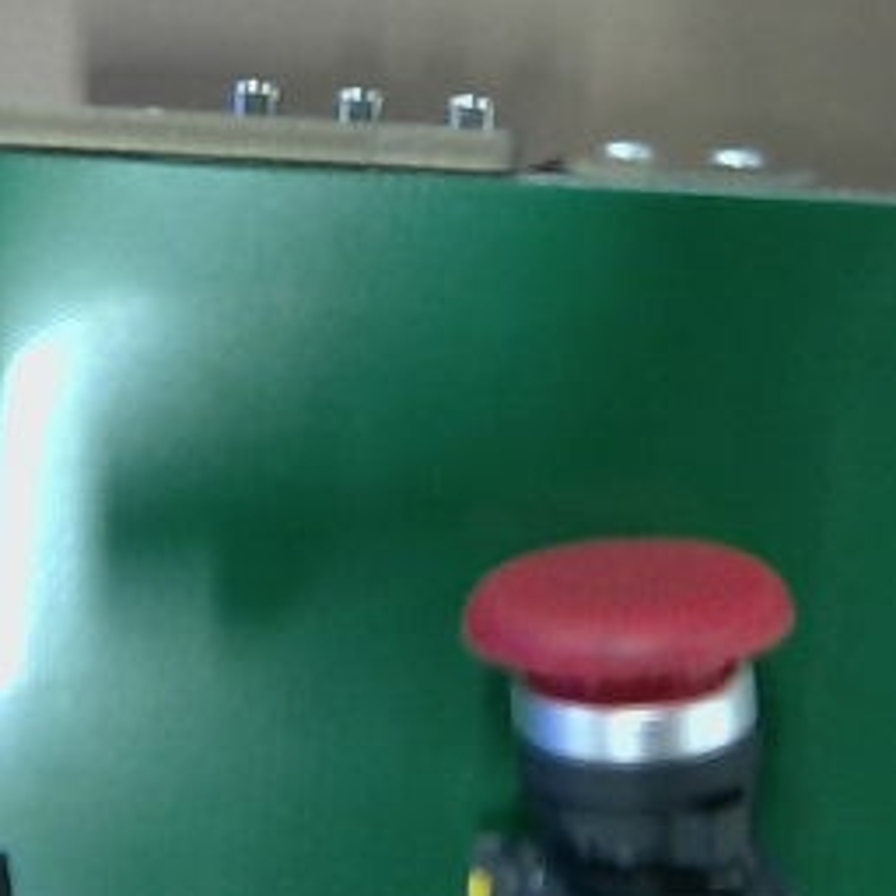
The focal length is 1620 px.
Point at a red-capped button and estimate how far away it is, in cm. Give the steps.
Position in the image: (617, 621)
Edges: (467, 621), (792, 621)
Size in the image = 792 − 467 = 325 px
True size ≈ 4.3 cm
Depth = focal length × true size / size in the image = 1620 × 4.3 / 325 = 21.4 cm
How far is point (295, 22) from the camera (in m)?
0.277
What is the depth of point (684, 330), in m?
0.213
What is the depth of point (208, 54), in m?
0.278
